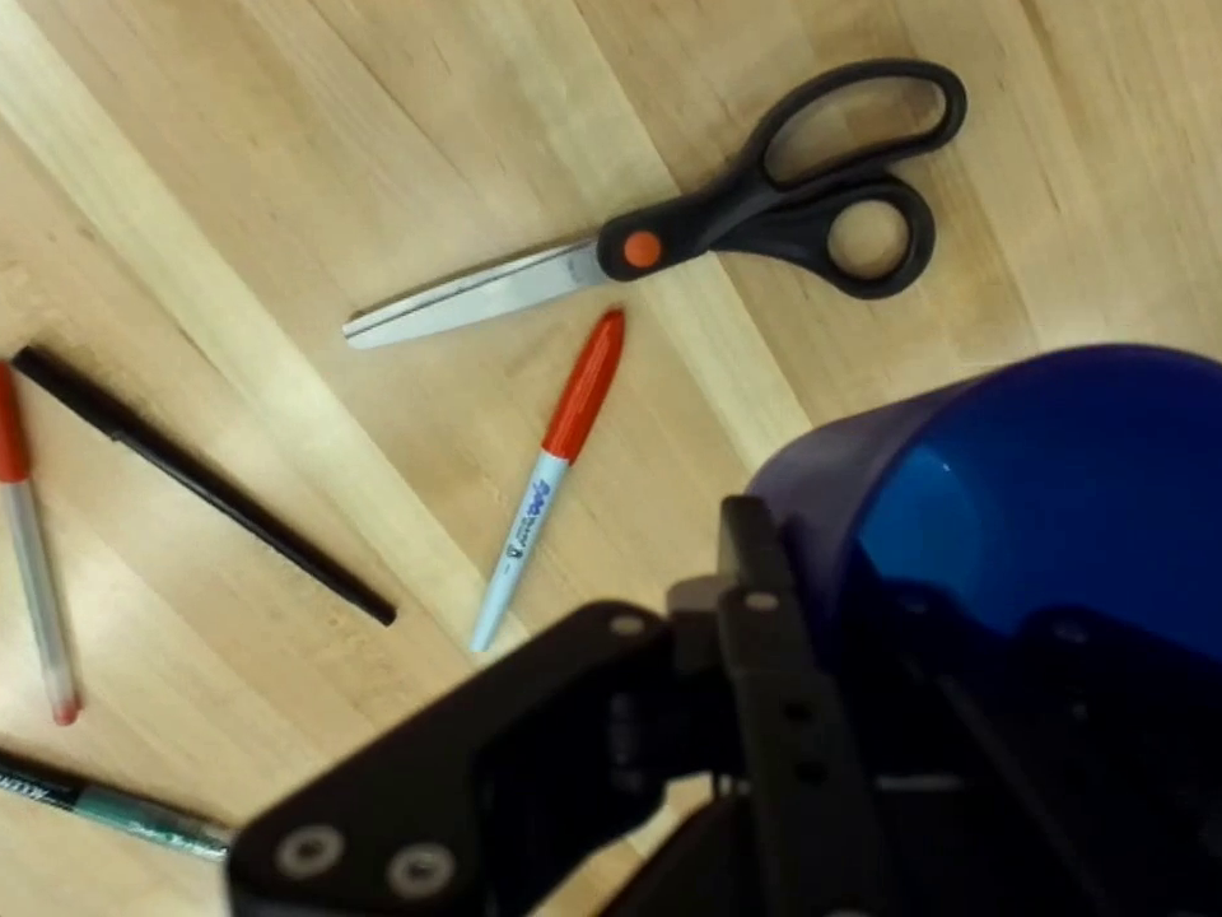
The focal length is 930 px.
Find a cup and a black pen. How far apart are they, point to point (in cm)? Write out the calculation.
Cup: at (1178, 510), depth ≈ 17.1 cm
Black pen: at (197, 478), depth ≈ 31.6 cm
Difference in the image plane ≈ 24.5 cm
Depth difference = 31.6 − 17.1 = 14.5 cm
Straight-line distance = √(difference in the image plane² + depth difference²) = √(24.5² + 14.5²) = 28.5 cm
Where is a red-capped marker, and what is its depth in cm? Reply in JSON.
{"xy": [541, 483], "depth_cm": 31.5}
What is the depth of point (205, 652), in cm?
35.3
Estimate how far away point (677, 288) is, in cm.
29.7
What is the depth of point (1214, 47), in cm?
27.0
